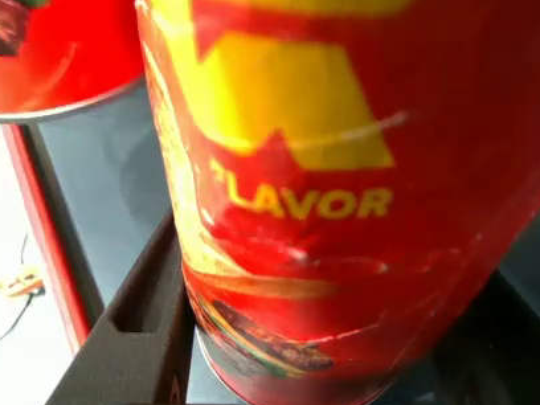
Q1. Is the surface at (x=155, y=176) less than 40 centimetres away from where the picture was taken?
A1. Yes

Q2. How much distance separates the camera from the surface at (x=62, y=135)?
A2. 22.0 centimetres

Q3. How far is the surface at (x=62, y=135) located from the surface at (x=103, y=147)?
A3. 2.7 centimetres

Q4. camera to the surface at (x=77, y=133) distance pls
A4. 22.0 centimetres

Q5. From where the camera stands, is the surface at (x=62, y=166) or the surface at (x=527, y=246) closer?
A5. The surface at (x=527, y=246)

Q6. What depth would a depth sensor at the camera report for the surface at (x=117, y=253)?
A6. 18.1 centimetres

